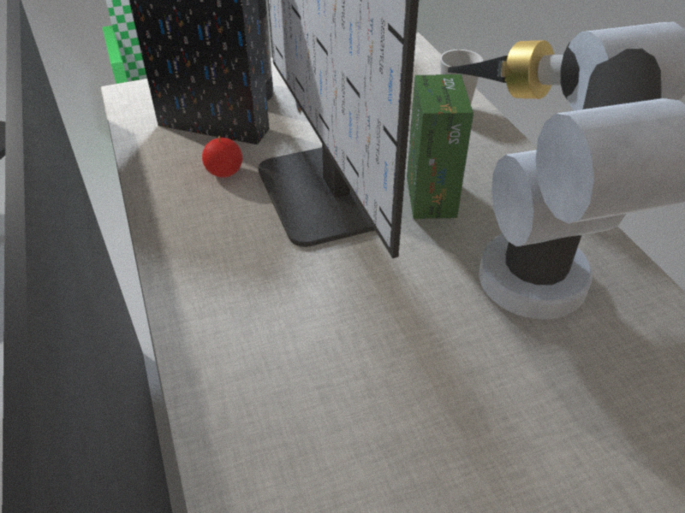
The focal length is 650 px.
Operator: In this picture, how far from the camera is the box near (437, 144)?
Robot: 88.2 cm
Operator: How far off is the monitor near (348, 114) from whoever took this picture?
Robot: 79.7 cm
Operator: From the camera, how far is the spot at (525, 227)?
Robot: 74.1 cm
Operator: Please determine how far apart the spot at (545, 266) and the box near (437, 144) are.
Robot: 21.8 cm
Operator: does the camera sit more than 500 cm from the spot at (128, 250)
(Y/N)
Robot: N
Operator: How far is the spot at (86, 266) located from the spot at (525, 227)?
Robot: 72.5 cm
